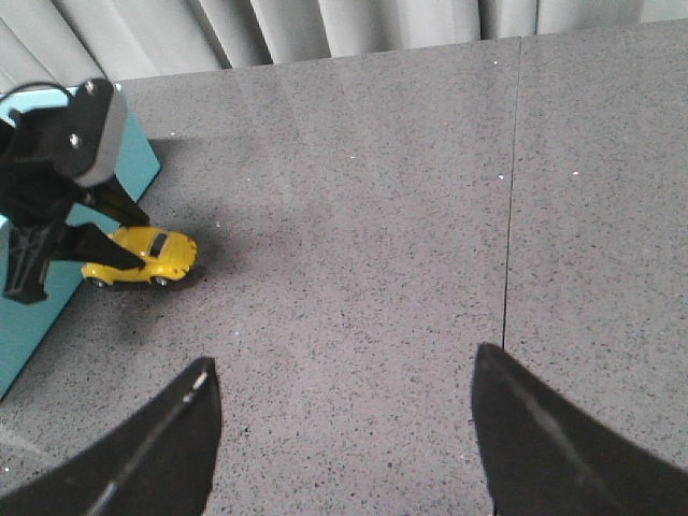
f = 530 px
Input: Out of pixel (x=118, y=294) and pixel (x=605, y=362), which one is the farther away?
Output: pixel (x=118, y=294)
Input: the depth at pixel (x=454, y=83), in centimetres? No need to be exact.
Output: 57 cm
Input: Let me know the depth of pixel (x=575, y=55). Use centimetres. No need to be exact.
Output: 55 cm
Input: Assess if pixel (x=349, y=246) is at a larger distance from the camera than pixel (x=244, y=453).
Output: yes
